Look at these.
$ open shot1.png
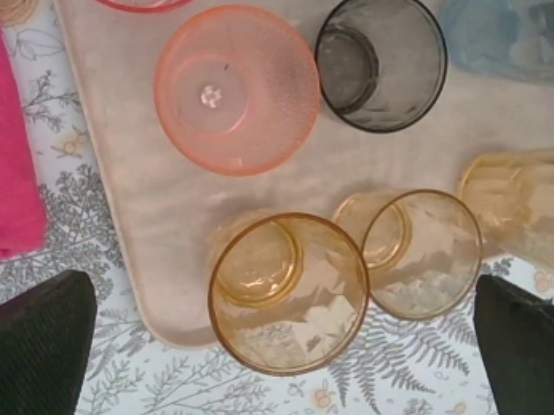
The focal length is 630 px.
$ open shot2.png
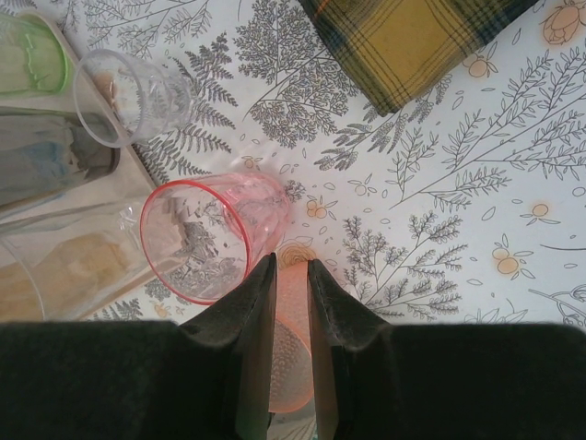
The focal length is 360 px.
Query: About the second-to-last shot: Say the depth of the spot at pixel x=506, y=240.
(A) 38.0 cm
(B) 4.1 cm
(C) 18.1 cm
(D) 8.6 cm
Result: (A)
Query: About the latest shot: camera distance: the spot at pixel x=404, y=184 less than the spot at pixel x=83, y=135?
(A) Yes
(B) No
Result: (A)
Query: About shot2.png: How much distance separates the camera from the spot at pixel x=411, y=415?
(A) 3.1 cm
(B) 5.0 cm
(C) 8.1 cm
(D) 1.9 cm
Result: (A)
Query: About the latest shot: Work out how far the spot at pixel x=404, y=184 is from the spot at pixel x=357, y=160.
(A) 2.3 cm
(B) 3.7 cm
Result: (B)
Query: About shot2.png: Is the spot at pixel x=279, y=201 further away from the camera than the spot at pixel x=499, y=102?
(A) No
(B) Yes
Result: (B)
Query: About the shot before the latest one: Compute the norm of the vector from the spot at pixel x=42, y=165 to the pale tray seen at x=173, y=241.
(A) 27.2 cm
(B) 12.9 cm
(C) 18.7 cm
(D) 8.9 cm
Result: (D)
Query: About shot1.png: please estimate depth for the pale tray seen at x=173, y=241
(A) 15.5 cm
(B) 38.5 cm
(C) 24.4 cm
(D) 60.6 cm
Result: (B)
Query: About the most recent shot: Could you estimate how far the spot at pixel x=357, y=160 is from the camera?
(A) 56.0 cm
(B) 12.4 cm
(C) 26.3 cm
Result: (C)
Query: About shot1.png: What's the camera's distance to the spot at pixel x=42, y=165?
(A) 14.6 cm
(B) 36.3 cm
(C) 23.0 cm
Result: (B)
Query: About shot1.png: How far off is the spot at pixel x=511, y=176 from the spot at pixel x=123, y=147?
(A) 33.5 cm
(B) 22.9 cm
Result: (B)
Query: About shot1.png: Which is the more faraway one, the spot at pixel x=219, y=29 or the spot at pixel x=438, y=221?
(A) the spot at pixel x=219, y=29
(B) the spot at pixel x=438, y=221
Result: (B)
